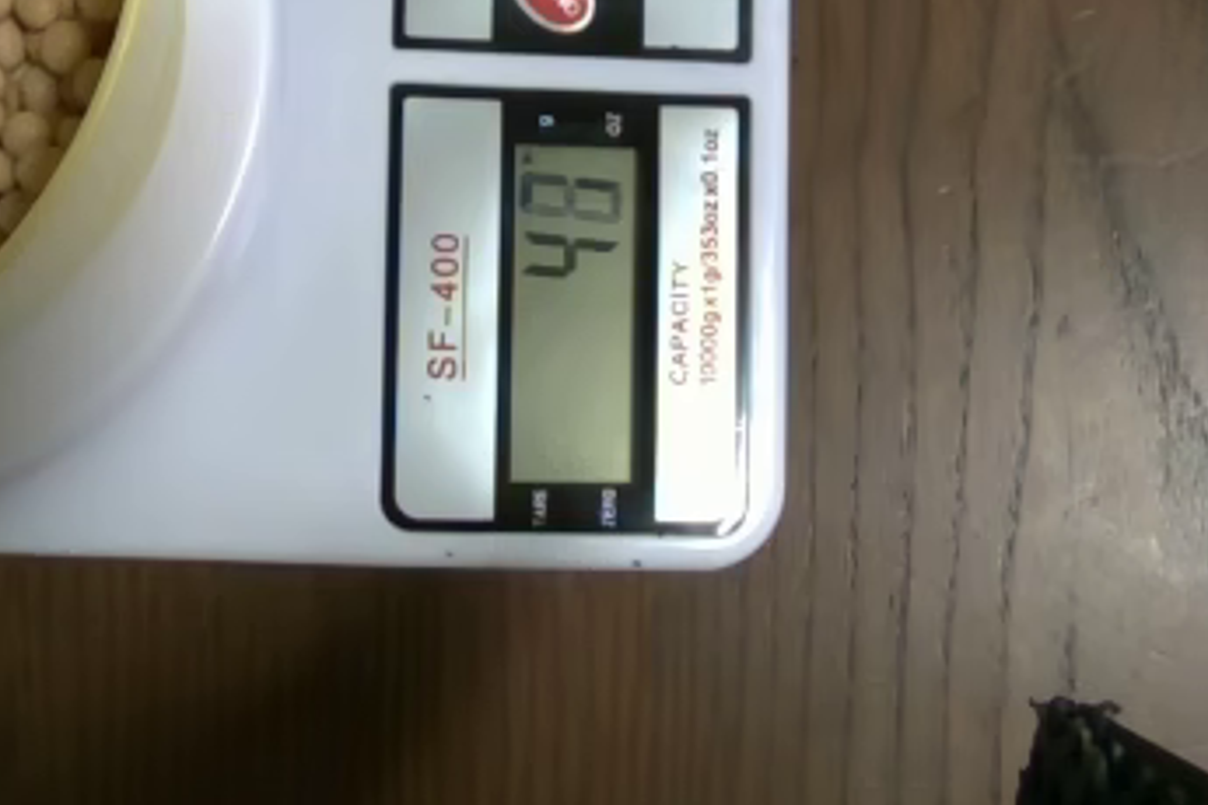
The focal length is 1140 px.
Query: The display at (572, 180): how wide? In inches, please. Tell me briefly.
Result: The true width of the display at (572, 180) is 0.7 inches.
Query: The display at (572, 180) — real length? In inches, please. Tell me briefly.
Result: The longest measurement of the display at (572, 180) is around 2.0 inches.
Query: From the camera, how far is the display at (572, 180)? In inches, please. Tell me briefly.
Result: The distance from the camera to the display at (572, 180) is 6.9 inches.
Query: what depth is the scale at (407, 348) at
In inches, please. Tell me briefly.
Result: The scale at (407, 348) is at a depth of 6.9 inches.
